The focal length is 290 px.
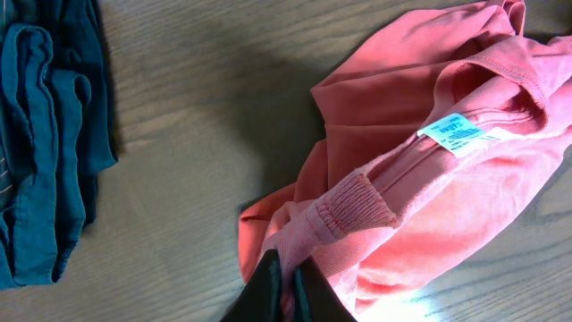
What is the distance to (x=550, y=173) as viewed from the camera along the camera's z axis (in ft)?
0.845

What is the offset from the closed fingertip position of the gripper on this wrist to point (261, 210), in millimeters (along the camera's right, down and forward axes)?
(-24, 13, 179)

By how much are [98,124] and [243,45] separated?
156mm

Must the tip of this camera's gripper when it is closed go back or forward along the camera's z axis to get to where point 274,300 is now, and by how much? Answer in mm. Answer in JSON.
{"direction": "back", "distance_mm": 26}

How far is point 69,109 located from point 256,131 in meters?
0.160

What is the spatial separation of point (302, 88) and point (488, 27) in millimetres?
184

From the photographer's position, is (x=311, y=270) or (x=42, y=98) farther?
(x=42, y=98)

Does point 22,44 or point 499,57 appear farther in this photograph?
point 22,44

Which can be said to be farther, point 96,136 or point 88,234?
point 88,234

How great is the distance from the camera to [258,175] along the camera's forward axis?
0.940 feet

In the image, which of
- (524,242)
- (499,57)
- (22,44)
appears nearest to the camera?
(499,57)

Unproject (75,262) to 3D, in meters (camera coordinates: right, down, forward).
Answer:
(-0.211, 0.100, 0.285)

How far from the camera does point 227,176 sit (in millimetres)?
287

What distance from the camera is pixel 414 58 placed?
0.280m

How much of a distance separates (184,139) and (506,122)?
0.891 ft

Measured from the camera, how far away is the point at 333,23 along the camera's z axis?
0.294 meters

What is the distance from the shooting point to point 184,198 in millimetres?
286

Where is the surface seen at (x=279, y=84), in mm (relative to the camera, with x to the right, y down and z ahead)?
(-9, -77, 291)

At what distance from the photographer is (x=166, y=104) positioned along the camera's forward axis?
292mm

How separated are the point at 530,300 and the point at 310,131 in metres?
0.266

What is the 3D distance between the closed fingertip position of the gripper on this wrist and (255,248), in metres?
0.182

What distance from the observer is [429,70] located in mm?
266

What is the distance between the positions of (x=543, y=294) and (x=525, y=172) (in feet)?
0.417

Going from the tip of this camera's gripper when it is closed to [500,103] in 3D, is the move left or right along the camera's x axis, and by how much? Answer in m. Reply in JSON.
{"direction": "right", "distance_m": 0.149}

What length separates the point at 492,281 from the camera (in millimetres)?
277

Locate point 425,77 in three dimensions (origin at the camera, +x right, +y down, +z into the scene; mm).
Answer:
(127, -78, 266)

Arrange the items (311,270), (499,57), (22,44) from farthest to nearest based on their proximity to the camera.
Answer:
(22,44), (499,57), (311,270)
